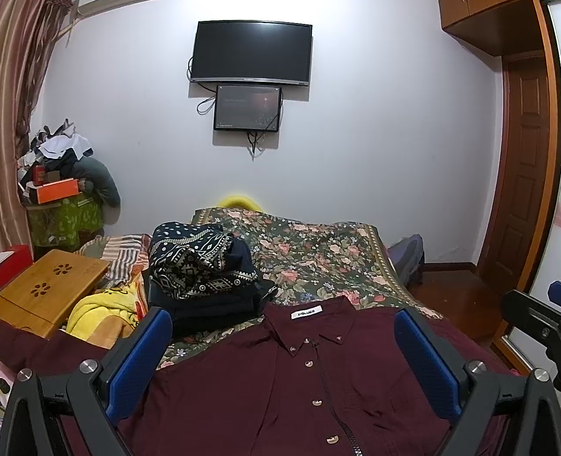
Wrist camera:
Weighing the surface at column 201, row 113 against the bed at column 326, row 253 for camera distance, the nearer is the bed at column 326, row 253.
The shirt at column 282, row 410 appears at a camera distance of 293 millimetres.
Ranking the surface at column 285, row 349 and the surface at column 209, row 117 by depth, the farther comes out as the surface at column 209, row 117.
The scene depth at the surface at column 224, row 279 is 506 millimetres.
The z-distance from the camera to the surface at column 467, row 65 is 1502 millimetres.
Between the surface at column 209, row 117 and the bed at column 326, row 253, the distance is 1190 millimetres.
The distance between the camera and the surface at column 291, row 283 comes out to 632 millimetres.
